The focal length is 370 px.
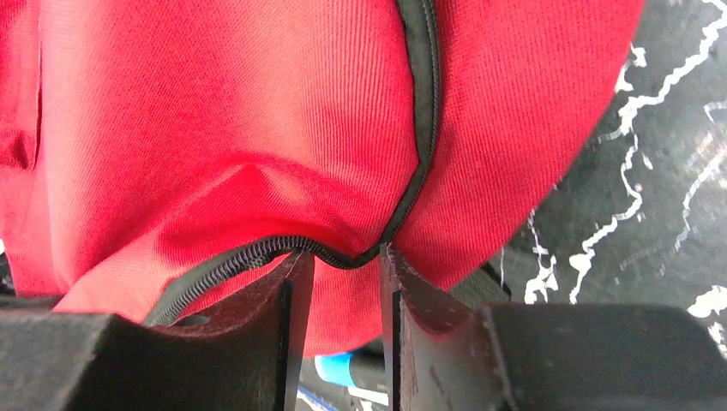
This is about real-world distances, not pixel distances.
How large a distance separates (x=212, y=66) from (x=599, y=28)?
12.8 centimetres

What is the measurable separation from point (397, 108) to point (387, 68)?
12 millimetres

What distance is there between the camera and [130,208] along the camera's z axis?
0.531ft

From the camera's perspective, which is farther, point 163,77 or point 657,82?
point 163,77

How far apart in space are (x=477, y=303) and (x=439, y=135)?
0.310ft

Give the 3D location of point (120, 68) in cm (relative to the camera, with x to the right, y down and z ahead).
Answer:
(-8.9, -5.2, 13.4)

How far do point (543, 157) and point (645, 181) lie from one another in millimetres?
35

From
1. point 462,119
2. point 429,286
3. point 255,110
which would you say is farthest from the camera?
point 255,110

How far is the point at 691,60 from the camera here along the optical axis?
0.332 feet

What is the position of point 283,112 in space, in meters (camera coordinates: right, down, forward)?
(-0.029, -0.035, 0.134)

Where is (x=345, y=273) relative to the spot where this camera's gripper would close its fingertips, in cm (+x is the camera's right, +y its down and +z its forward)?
(0.0, 0.9, 0.6)

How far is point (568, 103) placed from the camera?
0.361 ft

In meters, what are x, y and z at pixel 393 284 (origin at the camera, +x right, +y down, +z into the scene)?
(0.008, 0.021, 0.106)

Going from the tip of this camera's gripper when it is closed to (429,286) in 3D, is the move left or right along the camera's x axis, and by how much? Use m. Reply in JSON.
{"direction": "right", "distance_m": 0.025}

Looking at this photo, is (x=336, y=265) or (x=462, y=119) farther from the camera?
(x=336, y=265)

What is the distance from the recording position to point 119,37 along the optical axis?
130 mm

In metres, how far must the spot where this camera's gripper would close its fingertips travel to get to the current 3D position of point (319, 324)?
0.038

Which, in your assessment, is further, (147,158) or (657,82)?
(147,158)

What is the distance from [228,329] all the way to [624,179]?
0.129 meters

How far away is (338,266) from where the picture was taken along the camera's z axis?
0.472 feet

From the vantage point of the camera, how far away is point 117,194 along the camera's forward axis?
0.517 ft

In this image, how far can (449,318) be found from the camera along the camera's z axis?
73 millimetres

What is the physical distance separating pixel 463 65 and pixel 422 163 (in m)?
0.034

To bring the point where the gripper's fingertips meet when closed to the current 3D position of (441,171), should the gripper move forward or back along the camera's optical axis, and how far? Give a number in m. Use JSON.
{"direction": "back", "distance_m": 0.020}

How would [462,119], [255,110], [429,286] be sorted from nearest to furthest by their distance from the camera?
1. [429,286]
2. [462,119]
3. [255,110]

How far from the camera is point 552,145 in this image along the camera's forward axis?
116mm

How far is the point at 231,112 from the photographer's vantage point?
0.479 feet
